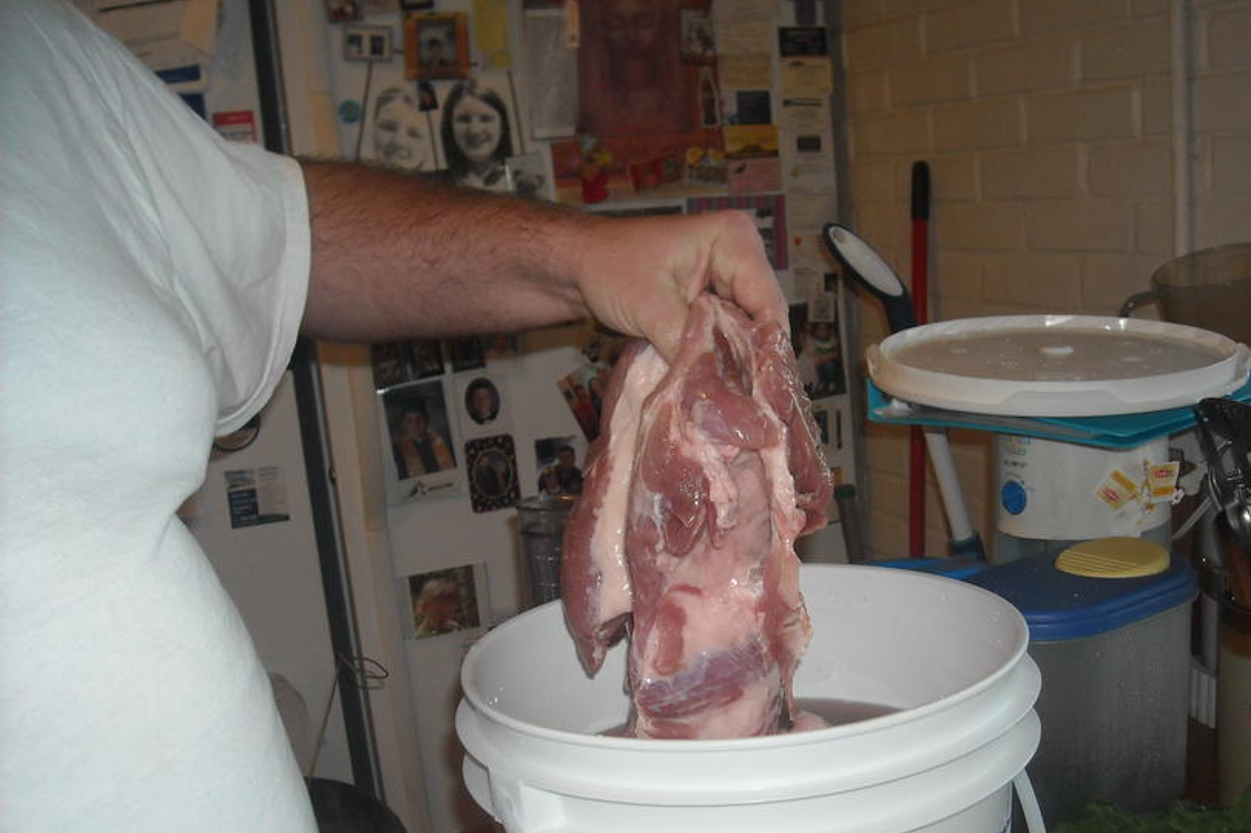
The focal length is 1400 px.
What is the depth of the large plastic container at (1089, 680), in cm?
114.1
